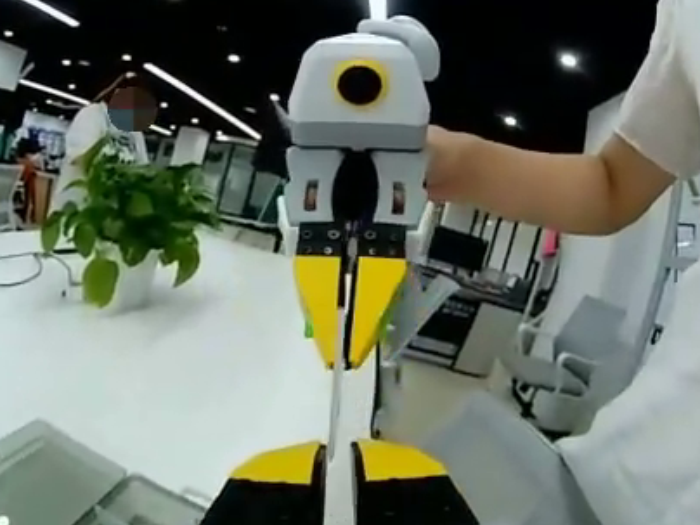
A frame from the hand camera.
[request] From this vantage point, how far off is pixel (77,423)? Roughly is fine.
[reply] around 27cm
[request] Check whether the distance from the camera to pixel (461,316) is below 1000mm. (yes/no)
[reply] no
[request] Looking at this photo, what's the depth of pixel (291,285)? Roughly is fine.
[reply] around 126cm
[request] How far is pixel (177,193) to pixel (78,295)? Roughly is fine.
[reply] around 30cm
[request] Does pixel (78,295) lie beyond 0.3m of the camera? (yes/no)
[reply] yes
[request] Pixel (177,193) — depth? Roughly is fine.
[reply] around 60cm
